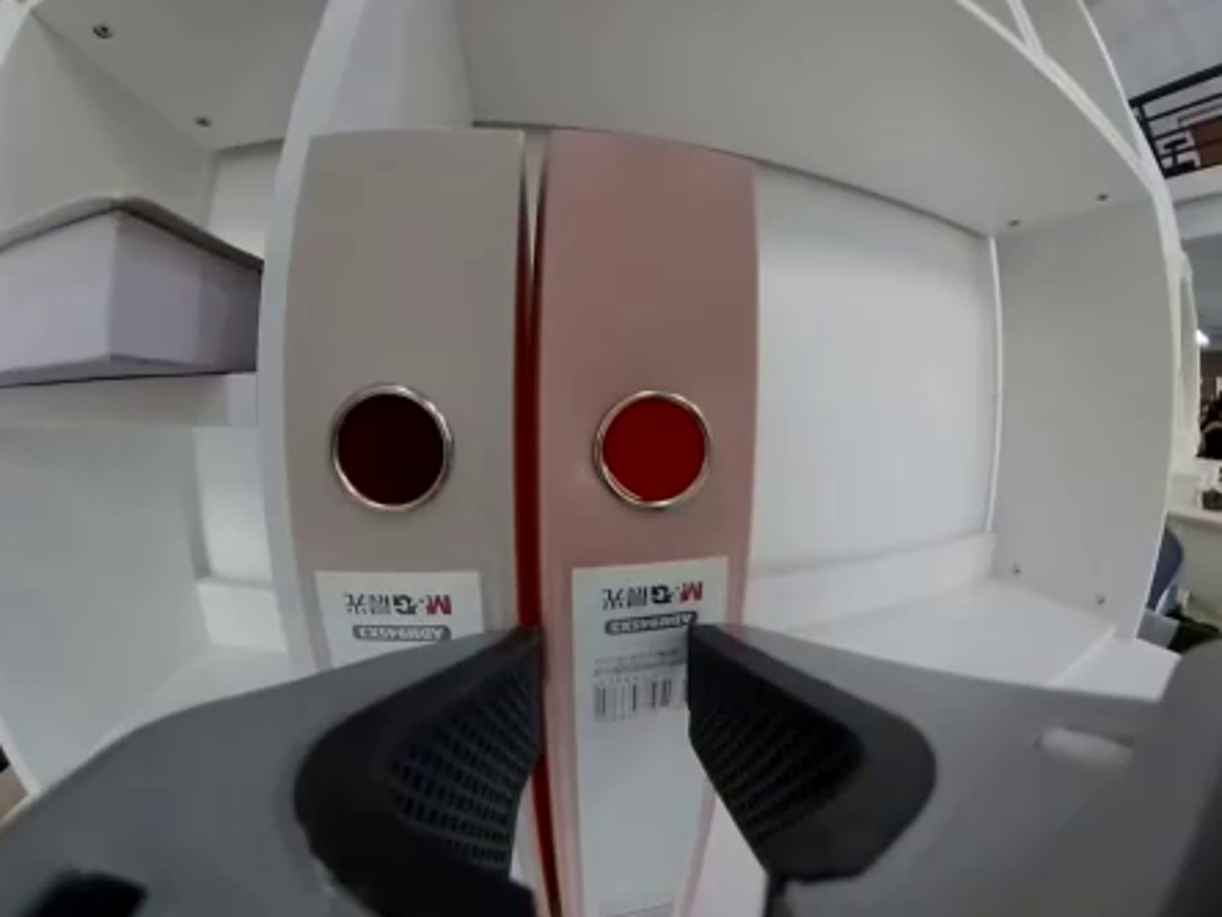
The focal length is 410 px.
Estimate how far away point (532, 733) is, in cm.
10.4
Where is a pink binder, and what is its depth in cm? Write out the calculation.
Location: (650, 227)
Opposite edges: (540, 541), (747, 541)
Apparent span = 747 - 540 = 207 px
Real span ~ 5.9 cm
Distance from the camera = focal length * real span / apparent span = 410 * 5.9 / 207 = 11.7 cm
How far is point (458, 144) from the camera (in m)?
0.089
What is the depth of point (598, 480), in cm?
11.0
